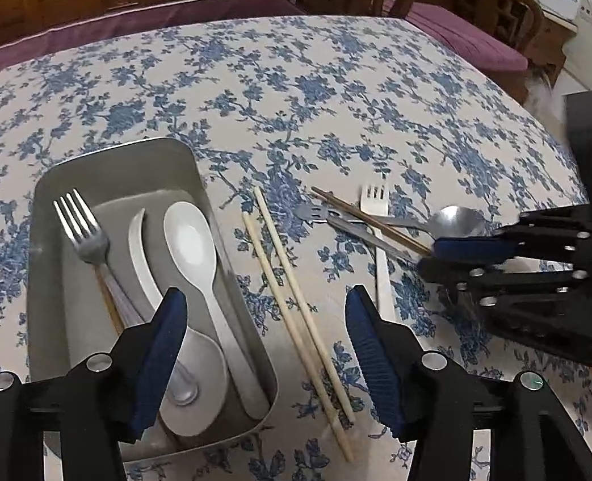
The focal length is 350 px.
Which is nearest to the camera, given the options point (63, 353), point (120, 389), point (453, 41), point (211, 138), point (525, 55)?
point (120, 389)

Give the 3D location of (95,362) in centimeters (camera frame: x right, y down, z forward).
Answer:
(-4.8, 3.1, 7.1)

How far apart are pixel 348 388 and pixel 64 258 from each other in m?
0.223

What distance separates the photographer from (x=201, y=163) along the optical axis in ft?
0.986

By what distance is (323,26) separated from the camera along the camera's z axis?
55.3 centimetres

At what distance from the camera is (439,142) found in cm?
36.7

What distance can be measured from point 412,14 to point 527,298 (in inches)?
47.04

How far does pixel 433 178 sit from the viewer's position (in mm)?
328

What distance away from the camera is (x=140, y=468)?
0.156 meters

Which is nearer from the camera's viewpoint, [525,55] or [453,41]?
[453,41]

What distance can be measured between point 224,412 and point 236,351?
0.040 meters

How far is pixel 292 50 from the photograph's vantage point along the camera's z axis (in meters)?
0.470

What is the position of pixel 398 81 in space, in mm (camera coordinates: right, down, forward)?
(150, -221, 445)

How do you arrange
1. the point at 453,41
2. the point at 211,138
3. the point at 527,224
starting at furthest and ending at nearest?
the point at 453,41 > the point at 211,138 > the point at 527,224

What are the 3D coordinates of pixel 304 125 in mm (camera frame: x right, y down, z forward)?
(10, -120, 353)

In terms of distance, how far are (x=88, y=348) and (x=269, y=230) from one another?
6.16 inches

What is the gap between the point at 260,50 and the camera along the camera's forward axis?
18.01 inches

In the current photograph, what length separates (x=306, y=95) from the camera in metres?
0.391

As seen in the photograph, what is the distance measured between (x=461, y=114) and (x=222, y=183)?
1.110 ft

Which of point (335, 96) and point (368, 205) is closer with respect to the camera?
point (368, 205)

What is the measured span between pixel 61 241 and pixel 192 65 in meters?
0.309

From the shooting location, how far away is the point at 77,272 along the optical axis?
0.221m
